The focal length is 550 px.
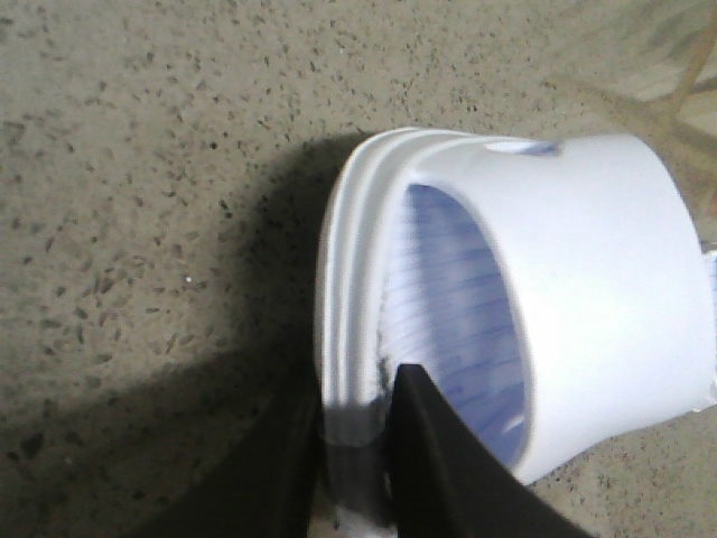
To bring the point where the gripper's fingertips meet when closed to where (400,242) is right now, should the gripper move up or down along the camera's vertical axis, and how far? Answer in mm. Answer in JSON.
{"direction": "up", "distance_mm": 34}

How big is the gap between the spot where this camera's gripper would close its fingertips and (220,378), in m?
0.03

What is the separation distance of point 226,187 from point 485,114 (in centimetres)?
13.7

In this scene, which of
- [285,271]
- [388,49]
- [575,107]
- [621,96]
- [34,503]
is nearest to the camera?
[34,503]

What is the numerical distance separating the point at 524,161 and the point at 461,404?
65 mm

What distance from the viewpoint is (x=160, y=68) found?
13.3 centimetres

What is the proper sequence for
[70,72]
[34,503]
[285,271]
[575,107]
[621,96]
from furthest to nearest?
[621,96] → [575,107] → [285,271] → [70,72] → [34,503]

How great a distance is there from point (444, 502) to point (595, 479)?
188 mm

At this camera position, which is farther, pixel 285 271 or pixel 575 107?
pixel 575 107

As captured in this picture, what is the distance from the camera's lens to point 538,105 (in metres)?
0.27

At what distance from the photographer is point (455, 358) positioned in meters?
0.14

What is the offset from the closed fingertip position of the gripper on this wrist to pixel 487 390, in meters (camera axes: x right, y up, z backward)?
(0.032, -0.002, -0.018)

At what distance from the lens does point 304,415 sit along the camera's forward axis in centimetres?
9.5

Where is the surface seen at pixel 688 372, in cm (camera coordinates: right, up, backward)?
(8.0, -3.0, -13.5)

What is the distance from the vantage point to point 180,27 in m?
0.14

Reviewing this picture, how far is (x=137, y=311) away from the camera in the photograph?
11.6 centimetres

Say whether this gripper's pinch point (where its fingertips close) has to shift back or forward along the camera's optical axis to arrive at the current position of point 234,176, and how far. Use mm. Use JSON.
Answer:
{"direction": "forward", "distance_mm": 24}

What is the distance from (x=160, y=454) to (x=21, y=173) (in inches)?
2.43

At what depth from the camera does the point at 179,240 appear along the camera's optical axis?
0.414ft

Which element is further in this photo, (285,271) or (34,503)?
(285,271)

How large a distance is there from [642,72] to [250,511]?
43.5 centimetres

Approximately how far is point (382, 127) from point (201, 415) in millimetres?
109

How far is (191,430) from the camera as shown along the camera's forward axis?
118 millimetres

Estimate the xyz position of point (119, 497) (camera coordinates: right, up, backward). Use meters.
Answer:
(-0.046, -0.048, -0.106)

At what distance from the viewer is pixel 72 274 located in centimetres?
10.9

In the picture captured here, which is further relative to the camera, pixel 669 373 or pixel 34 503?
pixel 669 373

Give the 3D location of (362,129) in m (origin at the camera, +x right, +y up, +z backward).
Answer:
(0.001, 0.038, -0.178)
